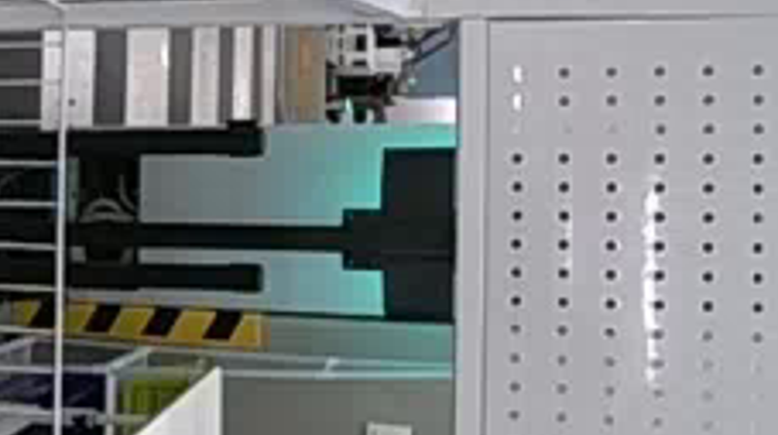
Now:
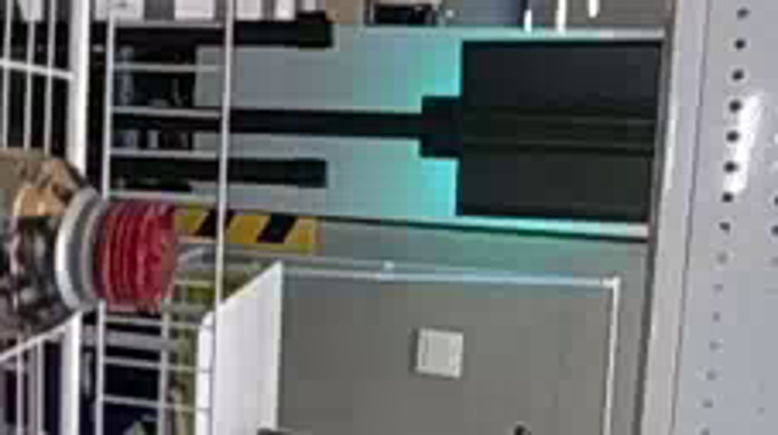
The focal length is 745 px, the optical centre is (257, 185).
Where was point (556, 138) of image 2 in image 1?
hidden
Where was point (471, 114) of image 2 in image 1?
[389, 226]
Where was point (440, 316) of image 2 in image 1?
[386, 412]
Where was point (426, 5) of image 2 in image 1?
[387, 74]
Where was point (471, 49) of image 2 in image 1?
[391, 157]
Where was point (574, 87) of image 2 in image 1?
hidden
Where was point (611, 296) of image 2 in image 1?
hidden
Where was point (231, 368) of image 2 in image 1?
out of view
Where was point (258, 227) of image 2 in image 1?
[205, 323]
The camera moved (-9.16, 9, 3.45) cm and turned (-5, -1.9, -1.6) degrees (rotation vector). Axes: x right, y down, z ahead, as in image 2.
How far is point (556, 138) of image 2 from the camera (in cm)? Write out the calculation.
In image 1: hidden, so can't triangulate
Depth ≈ 129.2 cm
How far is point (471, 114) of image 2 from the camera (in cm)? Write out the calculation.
In image 1: (389, 226)
Lens distortion: small
With the camera's turn undone = (389, 226) rotated by (5, 1.9, 1.6) degrees = (414, 165)
Parallax in x = 414 − 471 = -57 px
Pixels from centre = 414 − 257 = 157 px
Depth = (focal length × move right − pixels from centre × move ahead) ÷ parallax = (745 × (-9.16) − 157 × 3.45) ÷ (-57) = (-6824.2 − 541.65) ÷ (-57) = -7365.85 ÷ (-57) = 129.2 cm
